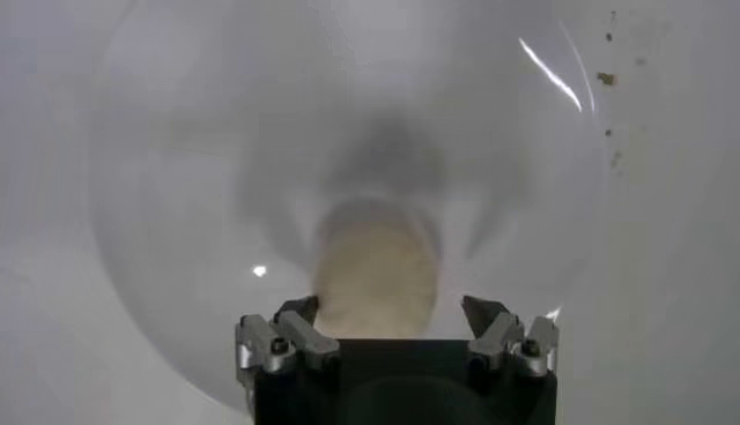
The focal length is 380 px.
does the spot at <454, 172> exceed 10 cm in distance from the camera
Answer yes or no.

yes

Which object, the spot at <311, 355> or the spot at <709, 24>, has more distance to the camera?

spot at <709, 24>

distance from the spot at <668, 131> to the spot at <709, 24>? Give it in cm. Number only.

8.3

